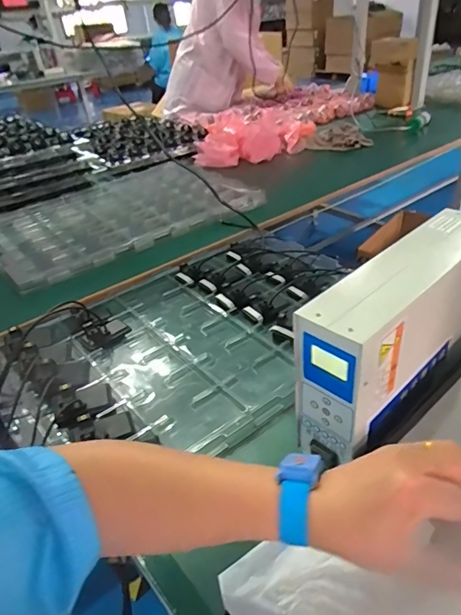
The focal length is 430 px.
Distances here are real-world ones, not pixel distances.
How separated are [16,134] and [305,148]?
2.775 ft

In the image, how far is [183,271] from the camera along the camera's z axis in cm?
86.2

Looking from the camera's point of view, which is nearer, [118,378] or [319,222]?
[118,378]

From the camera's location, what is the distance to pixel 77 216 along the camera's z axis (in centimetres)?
110.7

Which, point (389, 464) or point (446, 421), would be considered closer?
point (389, 464)

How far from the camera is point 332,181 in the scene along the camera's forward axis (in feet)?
4.906

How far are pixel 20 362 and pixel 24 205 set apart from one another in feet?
1.926

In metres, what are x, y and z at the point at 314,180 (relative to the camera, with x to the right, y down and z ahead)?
(0.283, -0.425, 1.475)

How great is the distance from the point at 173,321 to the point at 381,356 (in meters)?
0.437

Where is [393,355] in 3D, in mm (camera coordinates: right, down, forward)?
(161, 47, 416)

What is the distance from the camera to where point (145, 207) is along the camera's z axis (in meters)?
1.057

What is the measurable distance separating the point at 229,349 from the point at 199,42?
1512 millimetres

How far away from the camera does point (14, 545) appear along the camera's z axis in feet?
0.838

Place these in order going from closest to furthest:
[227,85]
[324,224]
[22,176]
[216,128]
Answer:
1. [22,176]
2. [216,128]
3. [227,85]
4. [324,224]

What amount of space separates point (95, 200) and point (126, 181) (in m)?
0.128

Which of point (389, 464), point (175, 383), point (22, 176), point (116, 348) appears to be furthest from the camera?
point (22, 176)

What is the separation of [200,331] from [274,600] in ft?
1.470

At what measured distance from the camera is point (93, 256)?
89.7 cm

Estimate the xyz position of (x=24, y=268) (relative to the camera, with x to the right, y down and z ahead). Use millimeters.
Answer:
(-400, -74, 877)

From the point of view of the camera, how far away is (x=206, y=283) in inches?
33.56

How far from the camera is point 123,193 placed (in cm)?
117.4

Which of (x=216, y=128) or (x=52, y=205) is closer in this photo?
(x=52, y=205)

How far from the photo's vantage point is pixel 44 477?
0.920 ft
